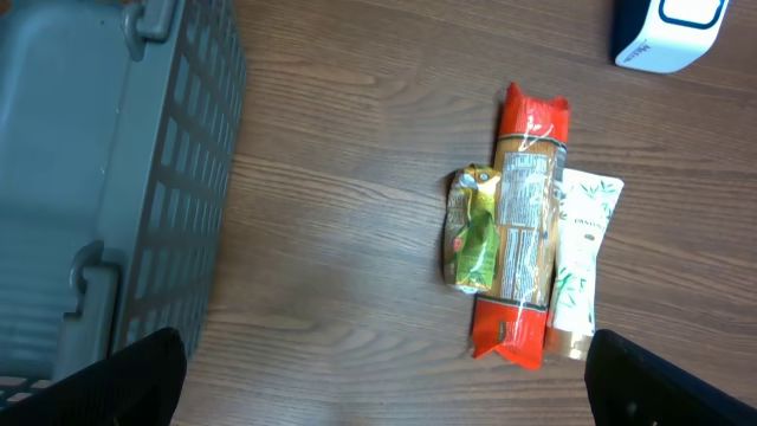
Query: I need the distance from the fingertips to the packet near (471, 238).
Result: 307 mm
Query: I need the distance from the fingertips to the grey plastic basket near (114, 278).
Result: 127 mm
